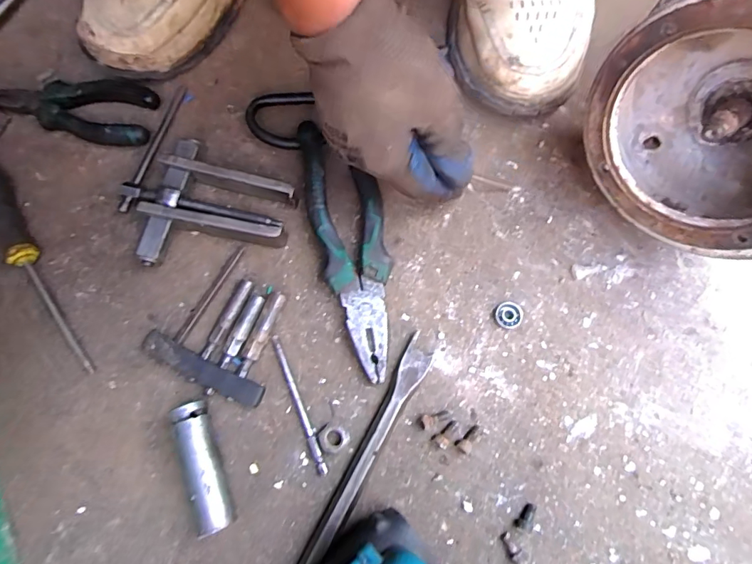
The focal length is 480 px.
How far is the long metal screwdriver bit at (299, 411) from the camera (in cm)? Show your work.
Edges: (275, 335), (324, 476)
Physical size across the view ~ 10.3 cm
Apparent size = sqrt((324 - 275)**2 + (476 - 335)**2) = 149 px
Distance = focal length * physical size / apparent size = 480 * 10.3 / 149 = 33.2 cm
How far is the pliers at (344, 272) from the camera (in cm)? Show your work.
Edges: (322, 137), (362, 368)
Physical size across the view ~ 16.9 cm
Apparent size = sqrt((362 - 322)**2 + (368 - 137)**2) = 234 px
Distance = focal length * physical size / apparent size = 480 * 16.9 / 234 = 34.7 cm
